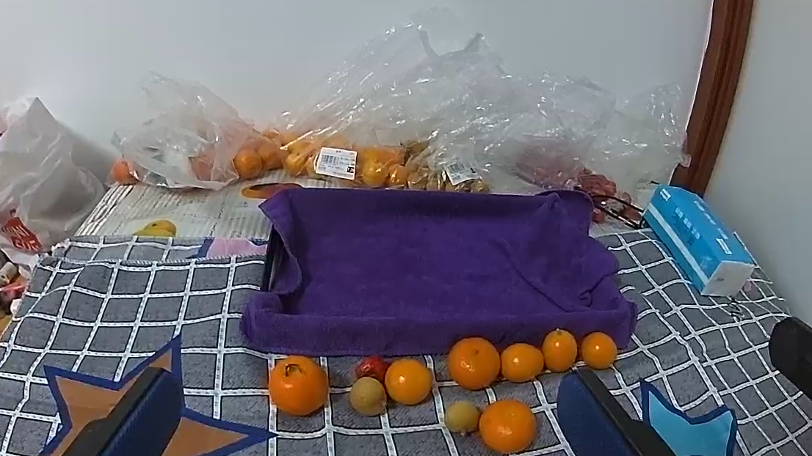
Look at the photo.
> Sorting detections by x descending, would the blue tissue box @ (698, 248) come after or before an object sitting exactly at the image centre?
before
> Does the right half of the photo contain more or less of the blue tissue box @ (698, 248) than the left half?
more
